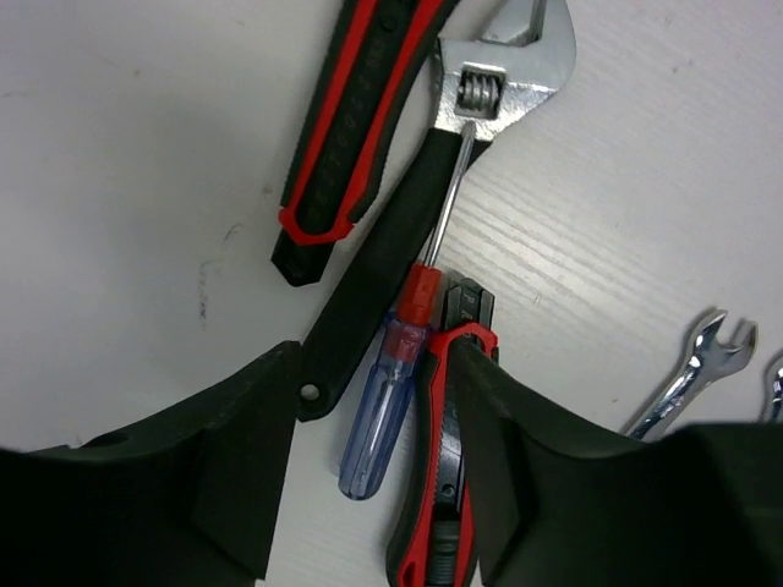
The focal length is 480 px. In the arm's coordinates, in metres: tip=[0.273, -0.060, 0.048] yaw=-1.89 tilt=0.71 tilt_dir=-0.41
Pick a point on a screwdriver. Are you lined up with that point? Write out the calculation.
Screwdriver: pixel (387, 394)
Going straight down, the gripper lands at: (373, 324)
Offset right in the image: about 0.004 m
Offset up in the image: about -0.026 m
Image right, in the arm's axes = (cos(yaw), sin(yaw)) = (cos(-1.89), sin(-1.89)) = (-0.314, -0.949)
Image up, in the arm's axes = (-sin(yaw), cos(yaw)) = (0.949, -0.314)
Move = offset right * image right + offset up * image up = 0.004 * (-0.314, -0.949) + (-0.026) * (0.949, -0.314) = (-0.026, 0.004) m
Goal = tip + move = (0.273, -0.060) + (-0.026, 0.004) = (0.247, -0.056) m
Distance to move = sqrt((-0.026)^2 + 0.004^2) = 0.026 m
Lined up (within 0.02 m)? 0.026 >= 0.02, so no
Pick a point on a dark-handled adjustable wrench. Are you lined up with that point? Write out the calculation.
Dark-handled adjustable wrench: pixel (498, 76)
Going straight down, the gripper lands at: (373, 324)
Offset right in the image: about 0.046 m
Offset up in the image: about 0.091 m
Image right, in the arm's axes = (cos(yaw), sin(yaw)) = (cos(-1.89), sin(-1.89)) = (-0.314, -0.949)
Image up, in the arm's axes = (-sin(yaw), cos(yaw)) = (0.949, -0.314)
Move = offset right * image right + offset up * image up = 0.046 * (-0.314, -0.949) + 0.091 * (0.949, -0.314) = (0.072, -0.072) m
Goal = tip + move = (0.273, -0.060) + (0.072, -0.072) = (0.345, -0.132) m
Distance to move = sqrt(0.072^2 + (-0.072)^2) = 0.102 m
Lined up (within 0.02 m)? 0.102 >= 0.02, so no
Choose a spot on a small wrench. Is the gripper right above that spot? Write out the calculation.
Small wrench: pixel (711, 361)
Going straight down, the gripper lands at: (373, 324)
Offset right in the image: about 0.150 m
Offset up in the image: about -0.022 m
Image right, in the arm's axes = (cos(yaw), sin(yaw)) = (cos(-1.89), sin(-1.89)) = (-0.314, -0.949)
Image up, in the arm's axes = (-sin(yaw), cos(yaw)) = (0.949, -0.314)
Move = offset right * image right + offset up * image up = 0.150 * (-0.314, -0.949) + (-0.022) * (0.949, -0.314) = (-0.068, -0.135) m
Goal = tip + move = (0.273, -0.060) + (-0.068, -0.135) = (0.205, -0.195) m
Distance to move = sqrt((-0.068)^2 + (-0.135)^2) = 0.151 m
Lined up (within 0.02 m)? 0.151 >= 0.02, so no
